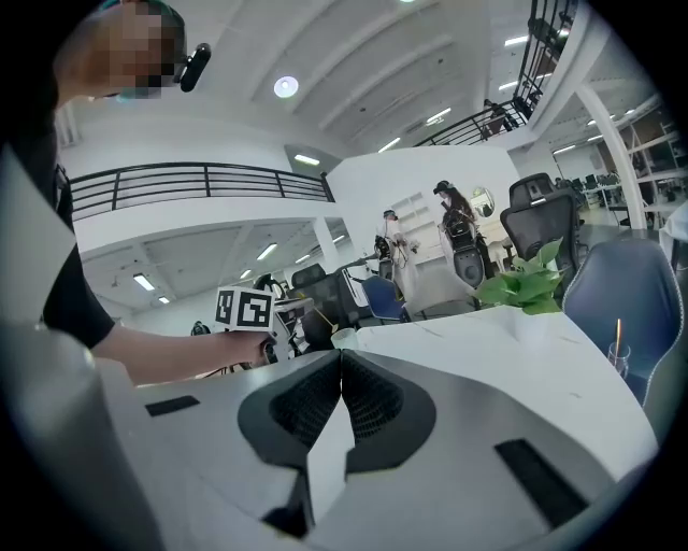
- In this picture, how far from the camera is the point at <344, 339>?
- 44 centimeters
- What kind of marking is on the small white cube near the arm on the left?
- It has black, blocky square patterns like a printed visual marker code.
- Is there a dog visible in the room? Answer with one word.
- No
- Need depth of the spot at pixel <352, 122> from the camera.
- 442 centimeters
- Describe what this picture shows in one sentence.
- A fisheye view from a gripper shows a white table with a leafy green plant in a large, bright room with chairs, an upper balcony and several people.
- what depth is the spot at pixel <359, 127> at
- 472 centimeters
